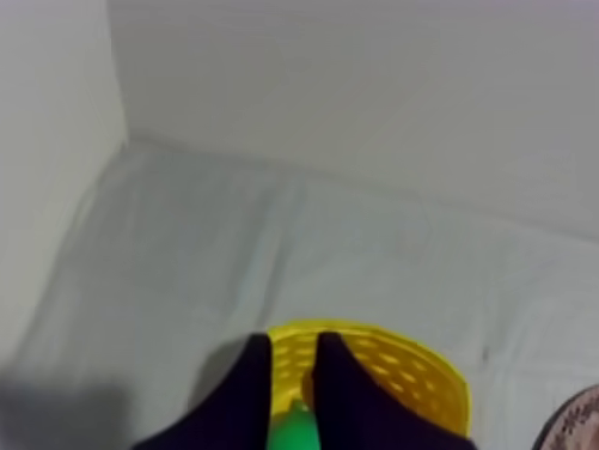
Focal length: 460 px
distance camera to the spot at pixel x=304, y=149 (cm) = 62.4
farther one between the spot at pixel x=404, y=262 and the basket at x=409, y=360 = spot at pixel x=404, y=262
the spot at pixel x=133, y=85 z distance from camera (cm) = 58.9
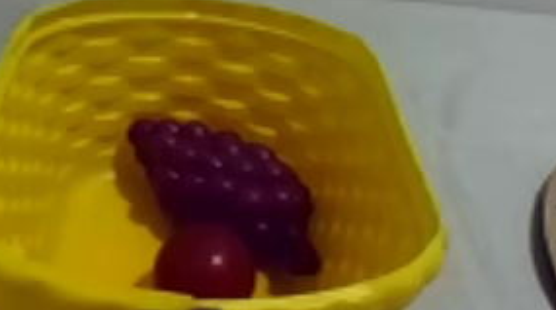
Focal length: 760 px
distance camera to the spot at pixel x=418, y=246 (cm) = 28.6
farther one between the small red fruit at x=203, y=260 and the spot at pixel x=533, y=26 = spot at pixel x=533, y=26
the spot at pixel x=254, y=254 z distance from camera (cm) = 38.8
